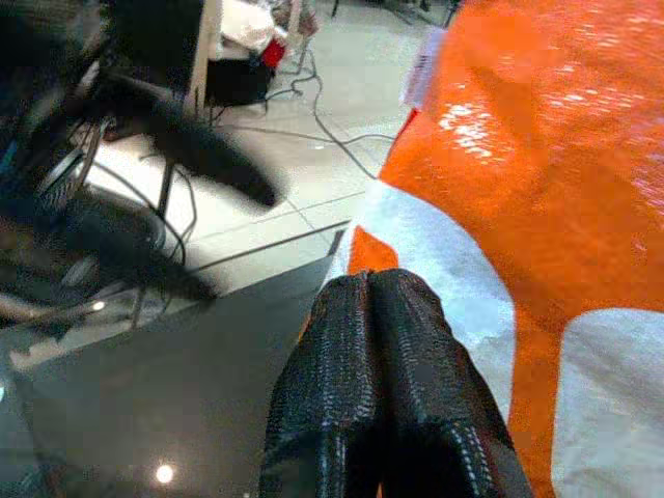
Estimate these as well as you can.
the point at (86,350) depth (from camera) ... 0.354 metres.
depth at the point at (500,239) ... 0.182 metres.
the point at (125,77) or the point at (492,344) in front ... The point at (125,77).
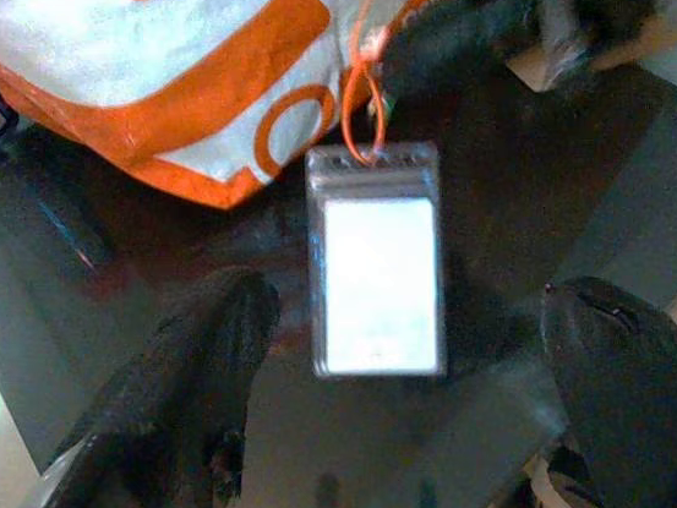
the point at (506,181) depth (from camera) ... 0.300 metres.
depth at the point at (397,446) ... 0.231 metres.
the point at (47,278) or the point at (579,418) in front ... The point at (579,418).
